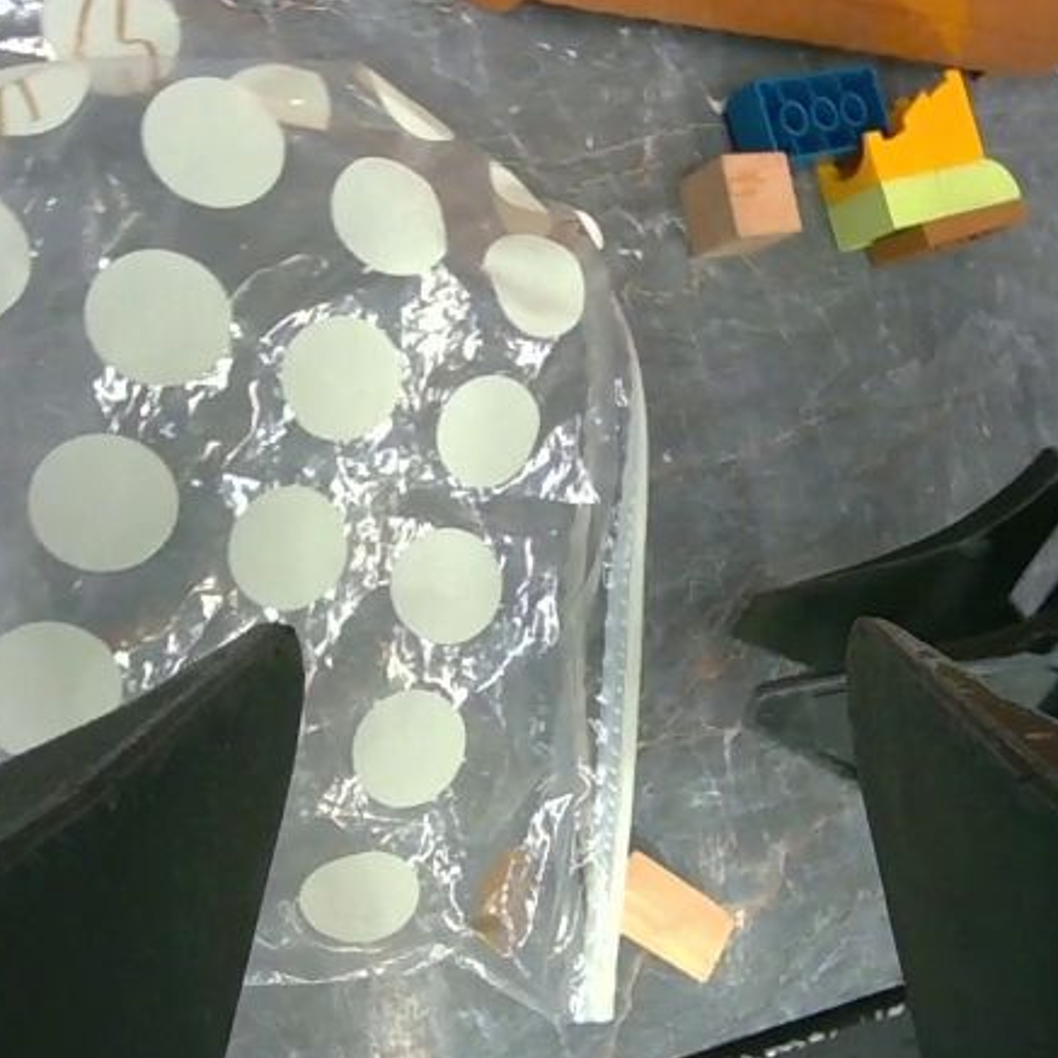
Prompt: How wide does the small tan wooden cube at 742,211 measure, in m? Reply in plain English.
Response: To fit around the small tan wooden cube at 742,211, the fingers should spread 0.041 m.

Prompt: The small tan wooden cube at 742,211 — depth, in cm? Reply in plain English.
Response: The depth of the small tan wooden cube at 742,211 is 36.8 cm.

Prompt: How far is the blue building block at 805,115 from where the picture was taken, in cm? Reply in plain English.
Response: The blue building block at 805,115 appears at a camera distance of 39.5 cm.

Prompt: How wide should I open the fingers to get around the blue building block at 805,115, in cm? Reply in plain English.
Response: Measured across, the blue building block at 805,115 comes to 3.0 cm.

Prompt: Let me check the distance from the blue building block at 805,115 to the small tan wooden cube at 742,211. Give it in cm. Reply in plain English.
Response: The direct distance between the blue building block at 805,115 and the small tan wooden cube at 742,211 works out to 5.9 cm.

